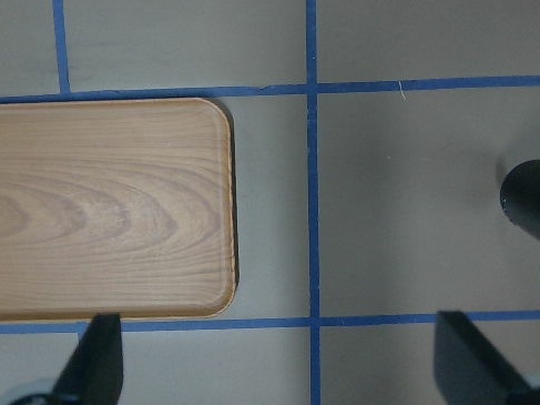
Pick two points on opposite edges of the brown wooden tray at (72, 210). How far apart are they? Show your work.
Actual size ≈ 22.2 cm
Opposite edges: (73, 102), (80, 317)
Size in the image = √((80 - 73)² + (317 - 102)²) = 215 px
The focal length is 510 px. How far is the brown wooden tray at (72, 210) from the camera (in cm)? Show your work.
Depth = focal length × actual size / size in the image = 510 × 22.2 / 215 = 52.7 cm
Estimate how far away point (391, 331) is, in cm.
53.2
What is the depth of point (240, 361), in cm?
53.8
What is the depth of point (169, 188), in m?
0.514
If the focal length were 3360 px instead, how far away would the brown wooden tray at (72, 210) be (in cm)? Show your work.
Depth = focal length × actual size / size in the image = 3360 × 22.2 / 215 = 346.9 cm
